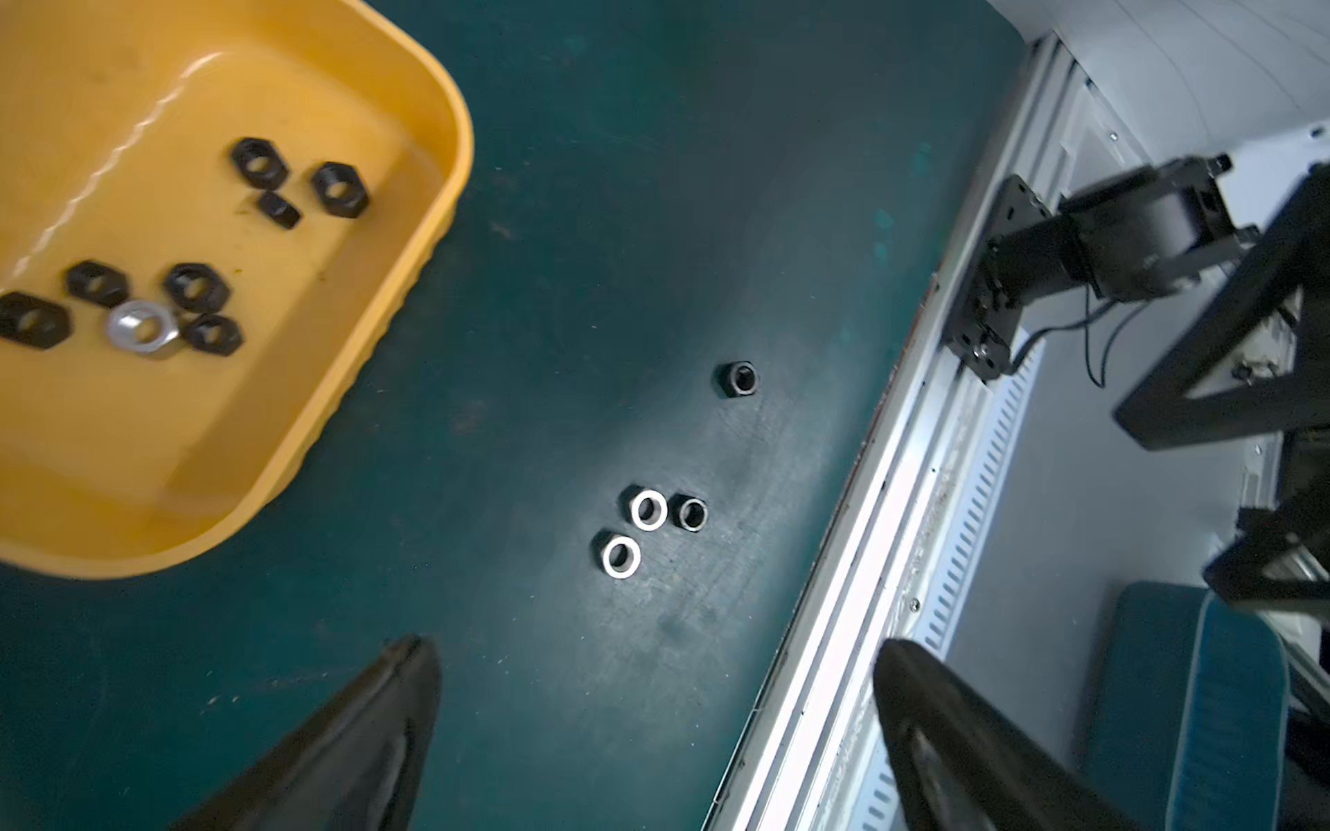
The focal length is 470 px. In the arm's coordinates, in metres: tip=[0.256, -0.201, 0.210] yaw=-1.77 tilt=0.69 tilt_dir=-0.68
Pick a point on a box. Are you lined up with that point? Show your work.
Box: at (237, 431)
Going straight down, the gripper lands at: (540, 535)
Error right in the picture ≈ -0.149 m
Error up in the picture ≈ 0.056 m
Picture right, in the arm's axes = (cos(yaw), sin(yaw)) = (cos(-1.77), sin(-1.77)) = (-0.198, -0.980)
Picture up, in the arm's axes = (-sin(yaw), cos(yaw)) = (0.980, -0.198)
Move = error right · picture right + error up · picture up = -0.149 · (-0.198, -0.980) + 0.056 · (0.980, -0.198) = (0.084, 0.135) m
Target = tip + move = (0.256, -0.201) + (0.084, 0.135) = (0.340, -0.066) m
Length of the move = √(0.084² + 0.135²) = 0.159 m
Lined up (within 0.02 m)? 0.159 ≥ 0.02, so no
